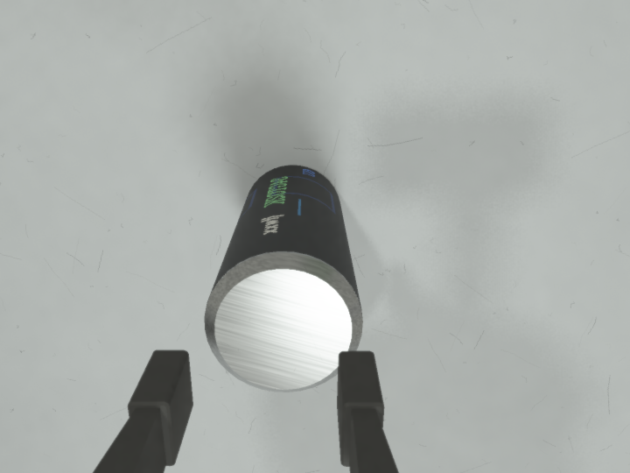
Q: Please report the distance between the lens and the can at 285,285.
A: 6.7 inches
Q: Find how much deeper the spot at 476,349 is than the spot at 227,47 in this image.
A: 2.5 inches
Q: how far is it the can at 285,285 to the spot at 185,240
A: 6.0 inches
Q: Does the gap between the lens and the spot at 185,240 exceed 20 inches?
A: nope
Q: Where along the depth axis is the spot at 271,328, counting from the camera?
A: 6.9 inches
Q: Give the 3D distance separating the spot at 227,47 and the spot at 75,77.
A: 3.2 inches
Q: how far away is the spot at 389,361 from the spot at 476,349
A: 2.1 inches
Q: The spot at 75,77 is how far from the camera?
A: 10.9 inches
